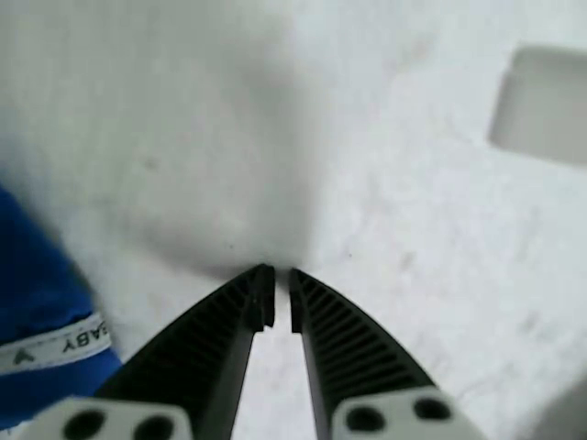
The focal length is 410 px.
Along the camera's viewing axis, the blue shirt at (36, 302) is 140 mm out.
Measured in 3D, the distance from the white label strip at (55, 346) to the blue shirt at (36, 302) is 17 mm.
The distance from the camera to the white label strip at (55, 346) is 143 mm.
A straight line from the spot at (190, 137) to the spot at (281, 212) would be 40 mm long.
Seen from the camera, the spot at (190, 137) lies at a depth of 136 mm.
